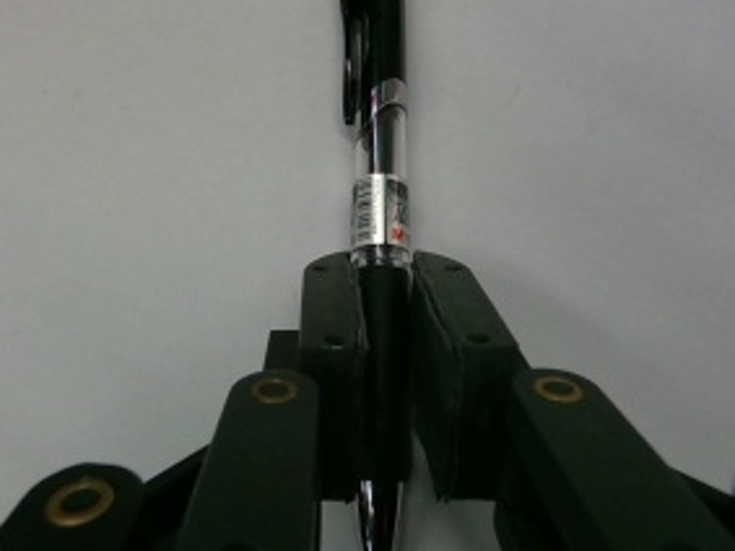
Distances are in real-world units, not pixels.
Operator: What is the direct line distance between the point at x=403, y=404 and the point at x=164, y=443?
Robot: 2.0 inches
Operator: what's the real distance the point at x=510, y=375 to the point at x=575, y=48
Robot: 3.7 inches
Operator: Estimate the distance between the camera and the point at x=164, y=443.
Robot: 4.3 inches
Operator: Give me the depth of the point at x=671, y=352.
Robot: 4.4 inches
